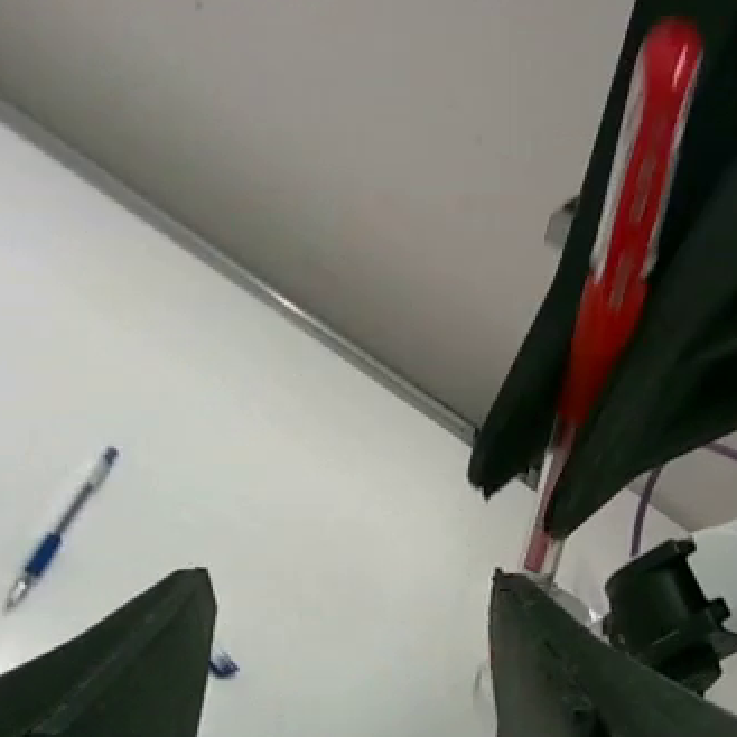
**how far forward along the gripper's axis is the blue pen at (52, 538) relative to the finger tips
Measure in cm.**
about 22.4 centimeters

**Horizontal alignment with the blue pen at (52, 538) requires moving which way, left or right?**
left

